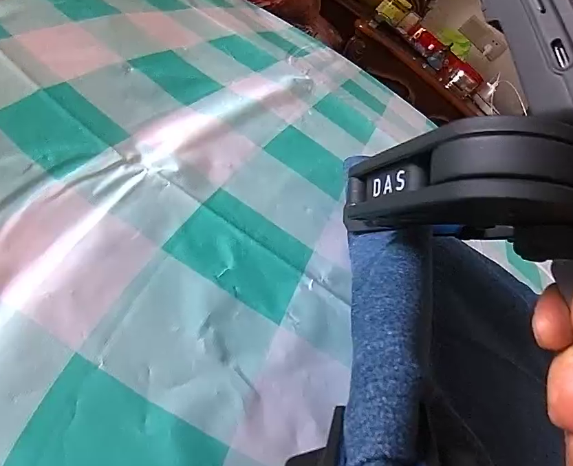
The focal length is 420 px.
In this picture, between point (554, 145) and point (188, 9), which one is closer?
point (554, 145)

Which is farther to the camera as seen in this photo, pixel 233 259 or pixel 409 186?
pixel 233 259

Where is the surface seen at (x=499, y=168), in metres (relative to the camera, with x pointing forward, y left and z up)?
(0.078, -0.042, 0.015)

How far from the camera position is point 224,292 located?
168mm

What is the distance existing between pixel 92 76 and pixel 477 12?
1.51 metres

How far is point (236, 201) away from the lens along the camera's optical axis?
212 mm

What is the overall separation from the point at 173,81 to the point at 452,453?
26.5cm

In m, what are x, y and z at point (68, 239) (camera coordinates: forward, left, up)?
(0.147, 0.083, 0.002)

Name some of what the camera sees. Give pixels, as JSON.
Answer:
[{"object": "dark blue pants", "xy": [384, 343]}]

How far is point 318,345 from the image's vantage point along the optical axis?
172 mm

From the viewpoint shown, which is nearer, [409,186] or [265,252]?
[409,186]

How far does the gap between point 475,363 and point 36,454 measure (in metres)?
0.20

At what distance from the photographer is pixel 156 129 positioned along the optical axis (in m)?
0.22

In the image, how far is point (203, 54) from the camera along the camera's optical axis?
319 mm

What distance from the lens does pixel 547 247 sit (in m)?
0.09

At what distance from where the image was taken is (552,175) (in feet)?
0.24

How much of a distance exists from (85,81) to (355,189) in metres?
0.18

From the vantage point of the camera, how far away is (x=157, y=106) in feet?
0.78
